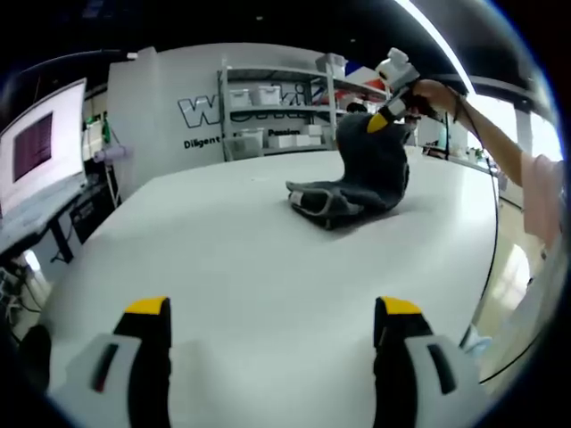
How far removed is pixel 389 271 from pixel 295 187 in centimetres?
21.4

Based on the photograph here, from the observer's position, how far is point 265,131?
2678mm

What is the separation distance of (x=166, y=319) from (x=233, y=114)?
9.218 ft

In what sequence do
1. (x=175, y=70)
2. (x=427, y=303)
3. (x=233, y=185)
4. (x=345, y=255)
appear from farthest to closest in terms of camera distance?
1. (x=175, y=70)
2. (x=233, y=185)
3. (x=345, y=255)
4. (x=427, y=303)

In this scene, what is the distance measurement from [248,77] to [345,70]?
2332 millimetres

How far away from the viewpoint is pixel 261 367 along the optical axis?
9.8 centimetres

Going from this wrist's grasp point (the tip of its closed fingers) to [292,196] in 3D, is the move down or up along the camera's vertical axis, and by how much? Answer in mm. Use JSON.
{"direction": "up", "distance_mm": 81}

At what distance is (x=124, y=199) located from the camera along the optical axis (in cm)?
193.3

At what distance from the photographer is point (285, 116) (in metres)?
2.718

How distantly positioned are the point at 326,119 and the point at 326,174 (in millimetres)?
2846

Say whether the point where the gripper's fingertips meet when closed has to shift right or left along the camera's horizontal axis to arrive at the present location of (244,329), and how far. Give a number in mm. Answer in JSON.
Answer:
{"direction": "left", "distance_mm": 27}

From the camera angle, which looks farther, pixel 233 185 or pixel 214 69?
pixel 214 69

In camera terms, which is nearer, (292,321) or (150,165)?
(292,321)

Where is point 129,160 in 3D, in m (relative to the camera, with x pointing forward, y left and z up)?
(1.831, 2.032, 0.712)

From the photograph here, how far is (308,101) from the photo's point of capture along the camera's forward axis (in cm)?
276.0

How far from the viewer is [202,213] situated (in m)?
0.360

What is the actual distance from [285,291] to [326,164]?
0.684 metres

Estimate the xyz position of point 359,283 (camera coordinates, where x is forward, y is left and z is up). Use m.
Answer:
(0.168, -0.081, -0.070)

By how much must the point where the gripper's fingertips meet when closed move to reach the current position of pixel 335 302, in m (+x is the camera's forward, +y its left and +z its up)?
(0.026, -0.052, -0.030)

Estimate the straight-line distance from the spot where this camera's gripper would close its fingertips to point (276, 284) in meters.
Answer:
0.058

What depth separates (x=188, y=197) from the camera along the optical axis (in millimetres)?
472

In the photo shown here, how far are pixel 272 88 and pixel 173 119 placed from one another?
1.399 meters

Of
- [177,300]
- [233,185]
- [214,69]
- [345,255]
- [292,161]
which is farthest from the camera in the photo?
[214,69]

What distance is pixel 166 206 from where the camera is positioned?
42.1 centimetres

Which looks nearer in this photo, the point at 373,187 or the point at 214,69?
the point at 373,187

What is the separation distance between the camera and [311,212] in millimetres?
284

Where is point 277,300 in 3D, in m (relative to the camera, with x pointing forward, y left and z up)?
(0.159, 0.002, -0.080)
